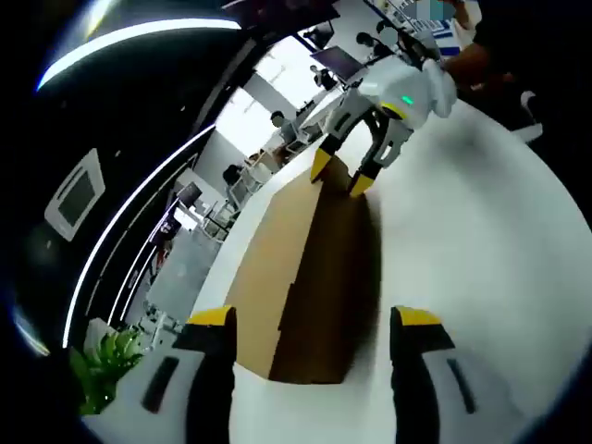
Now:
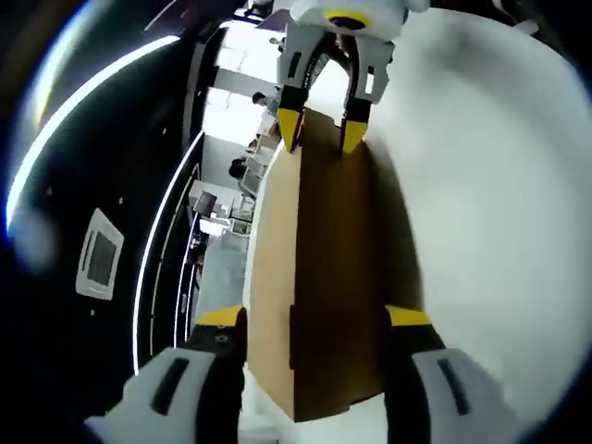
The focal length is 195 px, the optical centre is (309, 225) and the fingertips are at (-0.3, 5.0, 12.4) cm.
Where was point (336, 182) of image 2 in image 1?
[338, 214]
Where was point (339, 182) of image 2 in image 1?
[340, 215]
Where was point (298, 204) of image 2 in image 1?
[310, 224]
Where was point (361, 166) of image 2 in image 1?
[357, 208]
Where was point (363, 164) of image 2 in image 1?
[358, 207]
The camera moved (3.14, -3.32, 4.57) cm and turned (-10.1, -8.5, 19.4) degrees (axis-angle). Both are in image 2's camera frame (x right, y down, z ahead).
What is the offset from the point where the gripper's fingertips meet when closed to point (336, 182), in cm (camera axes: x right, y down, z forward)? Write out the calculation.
Match in image 1: (338, 214)
Lens distortion: small
With the camera's turn undone = (338, 214) rotated by (10.1, 8.5, -19.4) degrees = (358, 164)
Disparity in x = 358 - 336 = 22 px
Pixels from centre = 358 - 309 = 49 px
Depth = (focal length * move right - pixels from centre * move ahead) / disparity = (195 * 3.14 - 49 * 4.57) / 22 = (612.3 - 223.93) / 22 = 388.37 / 22 = 17.7 cm
Right of the camera = (x - centre x) * depth / focal length = (336 - 309) * 17.7 / 195 = 2.5 cm
Down from the camera = (y - centre y) * depth / focal length = (182 - 225) * 17.7 / 195 = -3.9 cm
From the fingertips = (right, down, depth) - fingertips = (2.5, -3.9, 17.7) - (-0.3, 5.0, 12.4) = (2.8, -8.9, 5.3) cm
Between the fingers? no
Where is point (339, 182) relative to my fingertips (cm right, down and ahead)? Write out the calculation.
Match in image 1: (340, 215)
Lens distortion: small
With the camera's turn undone = (340, 215) rotated by (10.1, 8.5, -19.4) degrees = (360, 164)
Disparity in x = 360 - 339 = 21 px
Pixels from centre = 360 - 309 = 51 px
Depth = (focal length * move right - pixels from centre * move ahead) / disparity = (195 * 3.14 - 51 * 4.57) / 21 = (612.3 - 233.07) / 21 = 379.23 / 21 = 18.1 cm
Right of the camera = (x - centre x) * depth / focal length = (339 - 309) * 18.1 / 195 = 2.8 cm
Down from the camera = (y - centre y) * depth / focal length = (182 - 225) * 18.1 / 195 = -4.0 cm
From the fingertips = (right, down, depth) - fingertips = (2.8, -4.0, 18.1) - (-0.3, 5.0, 12.4) = (3.1, -9.0, 5.7) cm
Between the fingers? no
